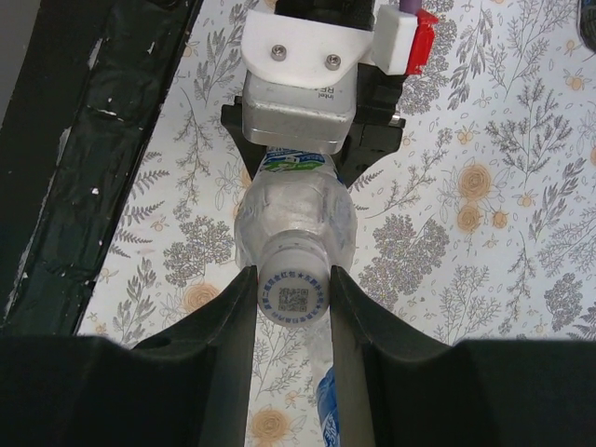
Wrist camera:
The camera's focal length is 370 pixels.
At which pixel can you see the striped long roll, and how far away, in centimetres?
striped long roll not visible
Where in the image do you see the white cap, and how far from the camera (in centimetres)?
292,291, 13.1 cm
